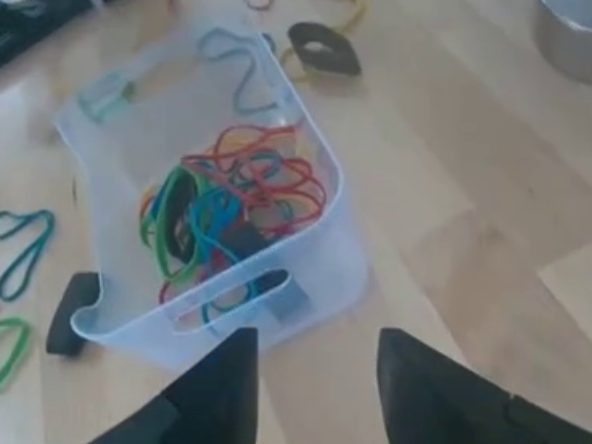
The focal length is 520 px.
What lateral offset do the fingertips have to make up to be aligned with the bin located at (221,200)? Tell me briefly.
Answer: Should be 3.7 cm to the left.
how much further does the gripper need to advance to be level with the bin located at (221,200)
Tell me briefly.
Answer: Looks like 21.3 cm.
